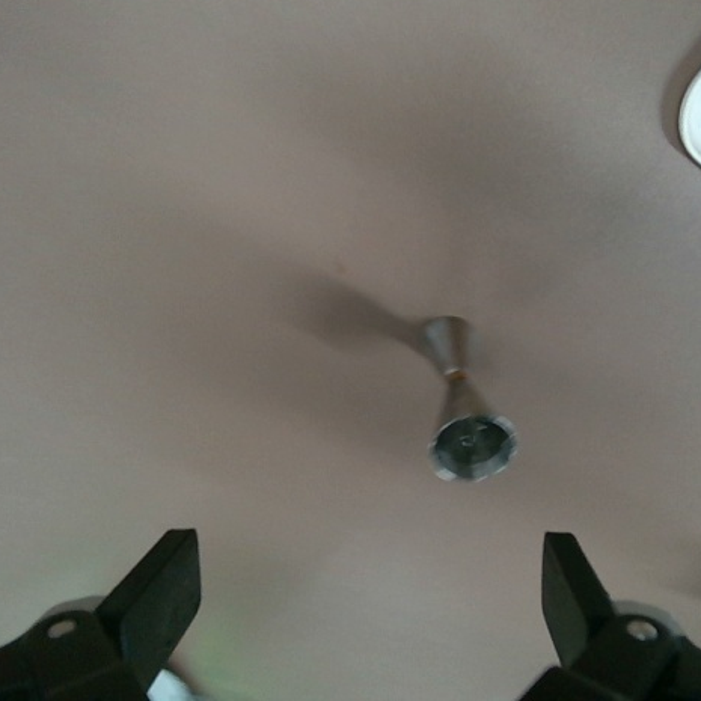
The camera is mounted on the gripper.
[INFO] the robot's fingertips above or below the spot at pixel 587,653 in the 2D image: above
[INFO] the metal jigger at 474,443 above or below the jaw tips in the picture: above
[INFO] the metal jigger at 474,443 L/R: right
